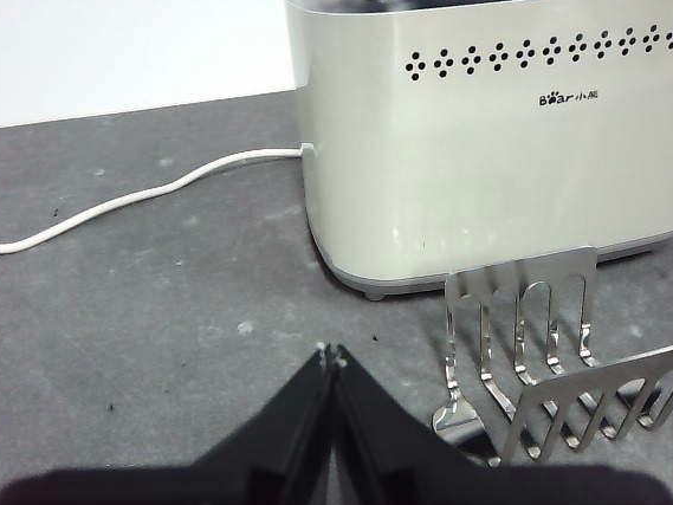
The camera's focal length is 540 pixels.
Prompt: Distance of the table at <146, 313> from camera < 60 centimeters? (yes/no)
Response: Yes

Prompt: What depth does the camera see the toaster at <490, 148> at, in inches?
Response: Its depth is about 10.9 inches.

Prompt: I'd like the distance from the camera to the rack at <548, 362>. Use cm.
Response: It's roughly 28.7 centimeters from the lens.

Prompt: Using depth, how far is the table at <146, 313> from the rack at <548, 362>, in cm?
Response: Straight line: 24.4 centimeters.

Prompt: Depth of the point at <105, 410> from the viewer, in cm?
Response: Approximately 28.2 centimeters.

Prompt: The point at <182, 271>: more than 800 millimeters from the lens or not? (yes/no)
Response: No

